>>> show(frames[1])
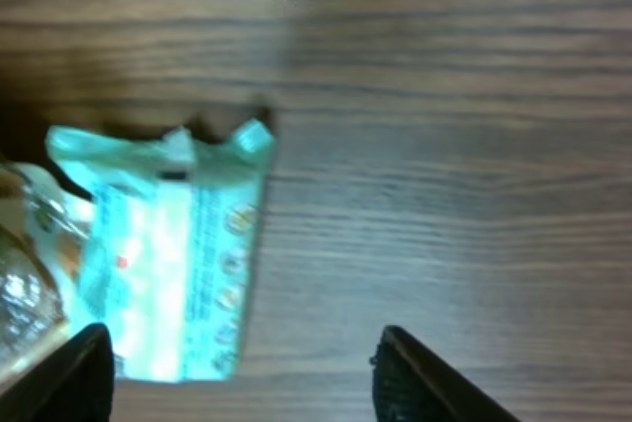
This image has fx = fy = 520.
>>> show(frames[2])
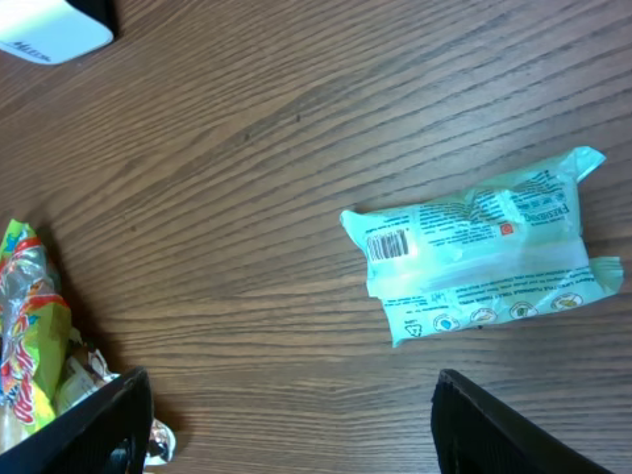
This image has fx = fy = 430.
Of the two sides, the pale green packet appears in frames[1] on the left.
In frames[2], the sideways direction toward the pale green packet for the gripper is right.
